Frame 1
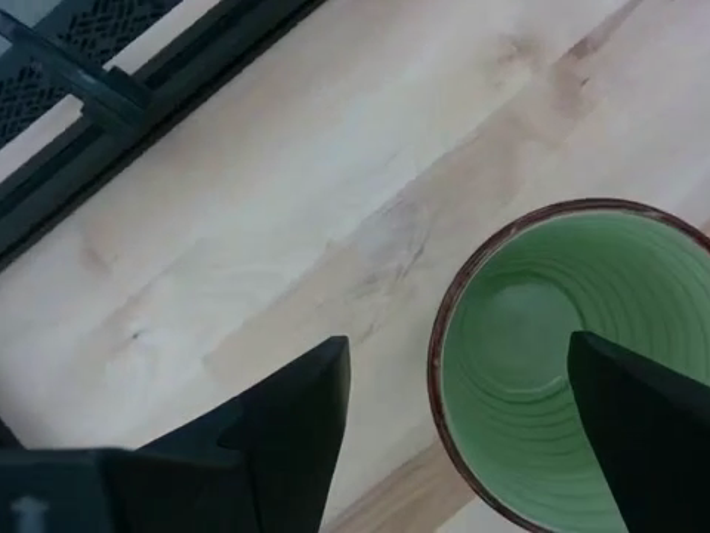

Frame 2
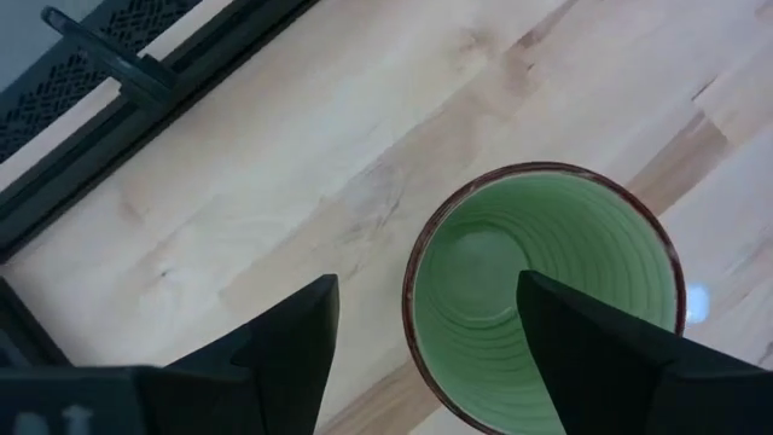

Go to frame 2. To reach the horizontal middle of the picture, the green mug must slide left.
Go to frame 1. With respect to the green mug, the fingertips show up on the left side of the frame.
